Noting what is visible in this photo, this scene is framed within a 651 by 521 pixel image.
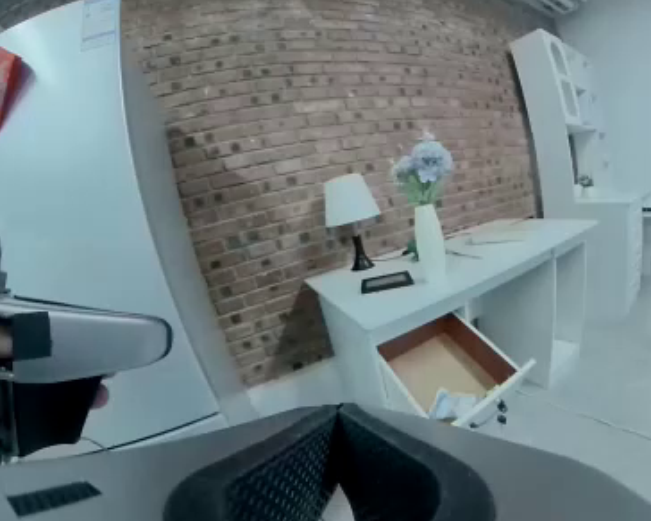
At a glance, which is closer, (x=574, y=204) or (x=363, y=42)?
(x=363, y=42)

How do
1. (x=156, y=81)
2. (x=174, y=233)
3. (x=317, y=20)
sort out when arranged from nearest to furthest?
(x=174, y=233) → (x=156, y=81) → (x=317, y=20)

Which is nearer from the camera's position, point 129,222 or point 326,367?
point 129,222

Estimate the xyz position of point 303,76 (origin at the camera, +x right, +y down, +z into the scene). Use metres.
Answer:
(-0.109, -0.805, 1.064)

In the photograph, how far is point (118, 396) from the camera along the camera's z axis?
405 mm

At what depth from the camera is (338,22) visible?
42.62 inches

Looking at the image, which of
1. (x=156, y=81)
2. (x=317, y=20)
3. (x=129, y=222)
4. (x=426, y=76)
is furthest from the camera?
(x=426, y=76)

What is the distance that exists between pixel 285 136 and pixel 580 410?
1.71 metres

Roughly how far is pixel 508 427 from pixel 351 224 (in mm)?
1109

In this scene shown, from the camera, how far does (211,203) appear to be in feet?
3.30

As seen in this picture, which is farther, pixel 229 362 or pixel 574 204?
pixel 574 204

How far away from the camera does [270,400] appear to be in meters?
1.10

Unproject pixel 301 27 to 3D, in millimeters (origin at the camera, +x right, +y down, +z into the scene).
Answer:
(-129, -1063, 1030)

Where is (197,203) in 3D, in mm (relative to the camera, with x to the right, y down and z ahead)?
(-490, -220, 989)

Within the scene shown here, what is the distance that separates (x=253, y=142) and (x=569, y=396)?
176.0 centimetres

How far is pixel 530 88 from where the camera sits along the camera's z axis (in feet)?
4.68

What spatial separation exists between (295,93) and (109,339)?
1213 mm

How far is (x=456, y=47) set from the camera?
133.3 centimetres

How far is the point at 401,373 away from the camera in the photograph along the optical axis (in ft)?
2.38

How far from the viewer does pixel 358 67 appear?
1142 mm

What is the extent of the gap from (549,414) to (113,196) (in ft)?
5.11

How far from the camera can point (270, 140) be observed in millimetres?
1054

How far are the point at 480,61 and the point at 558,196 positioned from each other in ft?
3.51
